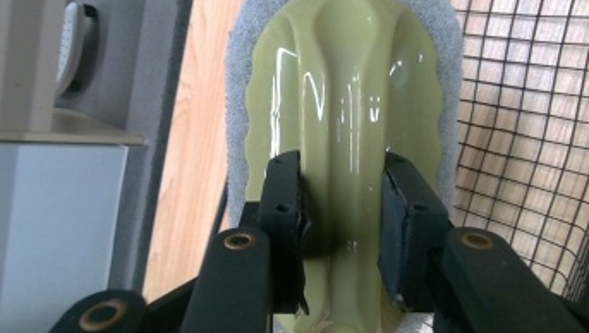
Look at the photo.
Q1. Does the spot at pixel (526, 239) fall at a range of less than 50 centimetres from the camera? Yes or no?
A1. Yes

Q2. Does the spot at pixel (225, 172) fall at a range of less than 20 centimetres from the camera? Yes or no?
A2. No

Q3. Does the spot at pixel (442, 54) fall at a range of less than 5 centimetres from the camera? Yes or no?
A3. No

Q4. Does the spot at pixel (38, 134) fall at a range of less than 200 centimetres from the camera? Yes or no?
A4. Yes

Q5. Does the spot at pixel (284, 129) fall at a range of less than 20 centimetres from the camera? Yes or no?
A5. Yes

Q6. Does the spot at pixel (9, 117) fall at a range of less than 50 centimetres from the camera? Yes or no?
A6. No

